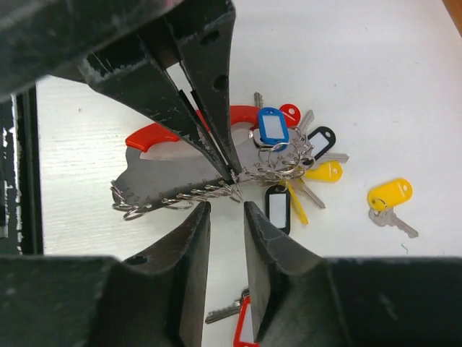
**Question:** Suppose a light puff of air blows the yellow-tagged key at x=393, y=193 slightly toward the camera's right. Do the yellow-tagged key at x=393, y=193 and the red tag at x=244, y=330 end up further apart or closer together?
**Answer:** further apart

**Question:** To close up the packing gap between the gripper and the yellow-tagged key at x=393, y=193, which direction should the yellow-tagged key at x=393, y=193 be pushed, as seen from the camera, left or right?
**Answer:** left

**Question:** If a horizontal line sweeps up the photo from its bottom edge, which would it touch first, the red tag at x=244, y=330 or the yellow-tagged key at x=393, y=193?
**Answer:** the red tag

